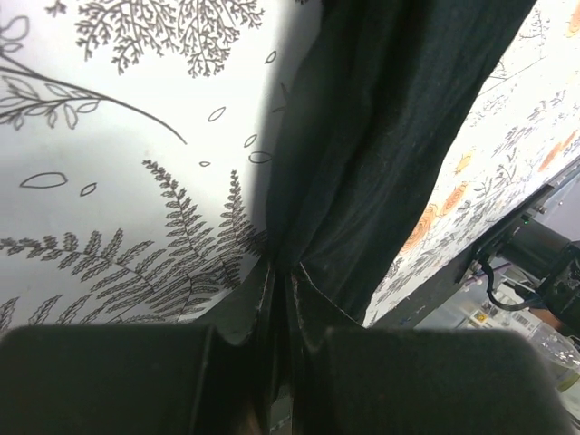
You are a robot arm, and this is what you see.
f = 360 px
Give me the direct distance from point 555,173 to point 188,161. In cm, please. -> About 53.9 cm.
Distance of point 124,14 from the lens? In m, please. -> About 0.069 m.
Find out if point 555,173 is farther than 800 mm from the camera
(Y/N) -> N.
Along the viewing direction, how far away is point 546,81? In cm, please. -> About 24.5 cm.
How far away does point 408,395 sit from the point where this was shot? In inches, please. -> About 1.2 in.
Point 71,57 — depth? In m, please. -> About 0.068 m.
